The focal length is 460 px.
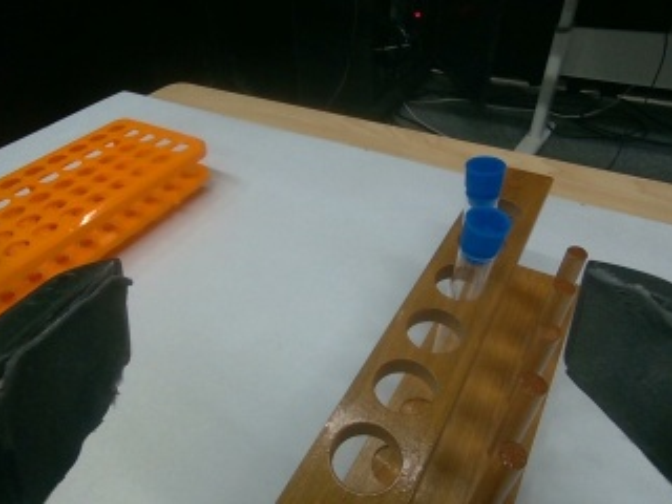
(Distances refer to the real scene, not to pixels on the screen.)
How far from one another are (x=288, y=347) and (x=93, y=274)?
0.218 metres

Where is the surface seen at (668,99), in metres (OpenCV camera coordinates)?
(1.239, -0.570, 1.803)

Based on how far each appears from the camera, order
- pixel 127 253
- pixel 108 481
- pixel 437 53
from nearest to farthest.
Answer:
1. pixel 108 481
2. pixel 127 253
3. pixel 437 53

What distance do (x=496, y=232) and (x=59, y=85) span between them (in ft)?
4.116

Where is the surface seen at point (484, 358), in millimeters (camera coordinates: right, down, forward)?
(80, 58, 256)

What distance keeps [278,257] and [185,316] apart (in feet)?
0.272

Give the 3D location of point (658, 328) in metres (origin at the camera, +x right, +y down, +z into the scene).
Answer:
(0.048, 0.012, 0.072)

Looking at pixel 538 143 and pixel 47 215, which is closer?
pixel 47 215

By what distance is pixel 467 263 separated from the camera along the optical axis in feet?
0.601

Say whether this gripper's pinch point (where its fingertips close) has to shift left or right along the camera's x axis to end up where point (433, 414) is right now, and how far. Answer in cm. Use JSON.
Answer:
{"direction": "right", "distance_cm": 3.3}

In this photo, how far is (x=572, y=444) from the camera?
0.235 metres

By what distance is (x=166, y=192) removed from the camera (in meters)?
0.388

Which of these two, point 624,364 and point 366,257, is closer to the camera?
point 624,364

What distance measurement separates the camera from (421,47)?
194.1 cm

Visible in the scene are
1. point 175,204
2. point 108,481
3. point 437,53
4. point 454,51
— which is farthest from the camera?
point 437,53

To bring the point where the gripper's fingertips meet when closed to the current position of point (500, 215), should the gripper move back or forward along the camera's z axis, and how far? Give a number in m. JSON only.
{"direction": "forward", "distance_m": 0.062}

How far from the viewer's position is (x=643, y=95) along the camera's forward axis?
182.7 cm

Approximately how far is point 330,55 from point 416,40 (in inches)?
22.19

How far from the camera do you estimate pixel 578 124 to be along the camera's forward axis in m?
1.770

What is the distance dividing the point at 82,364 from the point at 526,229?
0.694 ft

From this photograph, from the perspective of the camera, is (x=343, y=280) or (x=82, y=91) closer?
(x=343, y=280)

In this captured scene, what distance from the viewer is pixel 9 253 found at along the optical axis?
296 mm

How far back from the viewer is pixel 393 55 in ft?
5.858

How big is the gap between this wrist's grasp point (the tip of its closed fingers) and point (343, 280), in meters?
0.216

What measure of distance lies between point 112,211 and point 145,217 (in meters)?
0.035

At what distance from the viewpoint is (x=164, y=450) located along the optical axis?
235mm

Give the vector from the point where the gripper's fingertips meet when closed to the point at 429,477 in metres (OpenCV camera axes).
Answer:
(0.042, 0.093, 0.096)
